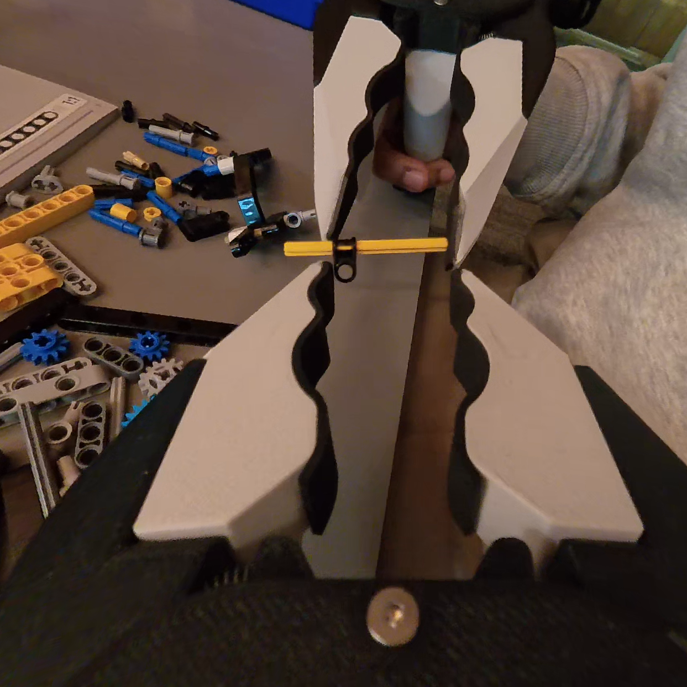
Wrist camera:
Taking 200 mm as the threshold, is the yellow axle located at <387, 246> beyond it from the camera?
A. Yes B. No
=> B
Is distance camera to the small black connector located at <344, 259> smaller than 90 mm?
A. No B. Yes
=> A
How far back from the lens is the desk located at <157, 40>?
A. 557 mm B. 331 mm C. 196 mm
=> B
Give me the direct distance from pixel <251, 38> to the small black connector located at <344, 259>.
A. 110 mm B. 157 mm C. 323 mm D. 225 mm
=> C
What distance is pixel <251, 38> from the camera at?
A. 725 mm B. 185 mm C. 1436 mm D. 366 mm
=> D
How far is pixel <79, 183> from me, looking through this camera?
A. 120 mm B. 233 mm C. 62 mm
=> B
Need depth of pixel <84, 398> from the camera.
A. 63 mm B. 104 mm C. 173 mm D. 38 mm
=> C
